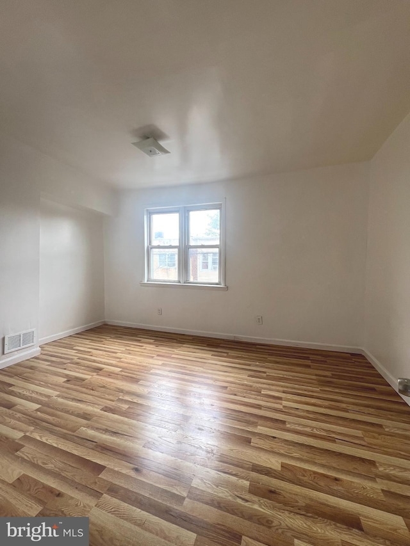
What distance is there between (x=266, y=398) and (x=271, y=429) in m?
0.40

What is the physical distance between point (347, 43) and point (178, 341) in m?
3.59

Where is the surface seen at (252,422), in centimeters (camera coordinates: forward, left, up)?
(171, -37, -117)

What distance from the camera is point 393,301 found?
2.27m

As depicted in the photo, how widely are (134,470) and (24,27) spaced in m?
2.71

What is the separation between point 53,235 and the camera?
345 centimetres

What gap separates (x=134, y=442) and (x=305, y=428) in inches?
49.3

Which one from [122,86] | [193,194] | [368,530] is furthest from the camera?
[193,194]

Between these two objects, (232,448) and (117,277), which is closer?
(232,448)

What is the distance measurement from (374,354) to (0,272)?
15.0 feet

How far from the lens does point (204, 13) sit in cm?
120

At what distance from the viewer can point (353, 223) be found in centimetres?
300

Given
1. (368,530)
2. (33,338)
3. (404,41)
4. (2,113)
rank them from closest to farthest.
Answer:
(368,530)
(404,41)
(2,113)
(33,338)

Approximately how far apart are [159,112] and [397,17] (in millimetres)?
1676

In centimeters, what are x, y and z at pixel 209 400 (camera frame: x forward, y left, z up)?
(198, -4, -116)

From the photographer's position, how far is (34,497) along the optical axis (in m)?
1.13

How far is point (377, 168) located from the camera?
271cm

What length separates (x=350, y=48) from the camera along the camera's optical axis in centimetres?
139

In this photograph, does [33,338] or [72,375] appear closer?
[72,375]

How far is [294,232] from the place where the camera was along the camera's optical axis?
10.7 ft

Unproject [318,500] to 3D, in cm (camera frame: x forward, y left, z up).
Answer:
(113, -59, -118)

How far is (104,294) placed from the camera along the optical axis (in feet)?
14.7

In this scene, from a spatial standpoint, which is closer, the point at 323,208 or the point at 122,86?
the point at 122,86
